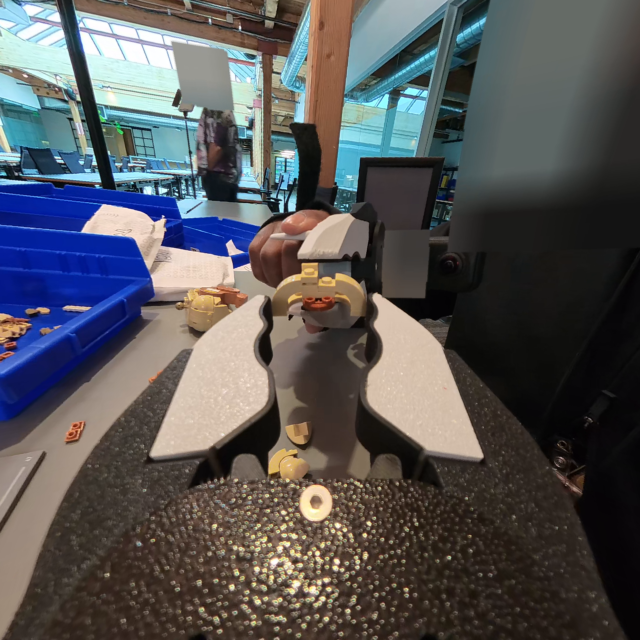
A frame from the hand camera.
How far off is the point at (22, 263) from whoever took this picture? Answer in cm.
Answer: around 33.7 cm
Need depth of the point at (598, 479) from the camera. Answer in cm.
Answer: around 18.8 cm
Between the point at (526, 322) and the point at (20, 86), which is further from where the shot was taken?
Answer: the point at (20, 86)
Give the range difference of the point at (472, 0) relative to the point at (51, 454). Answer in cm.
Answer: around 198.9 cm
How far away from the viewer does the point at (424, 435) sit? Answer in cm.
Answer: around 6.5 cm
How far is the point at (20, 86) located from the point at (472, 0)? Answer in cm.
Answer: around 716.4 cm
